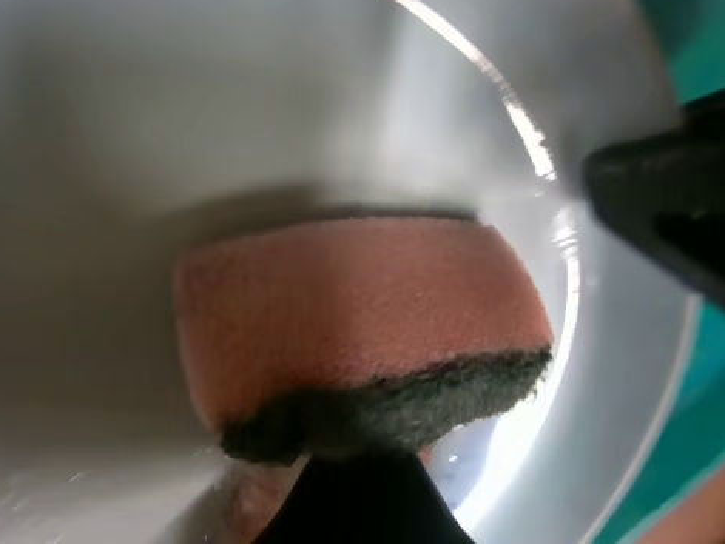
### Pulling the shiny plate at (101,222) toward the side edge of the photo it's farthest from: right or left?
right

### Would lifting the shiny plate at (101,222) straight up in the picture leave it on the right side of the image?
no

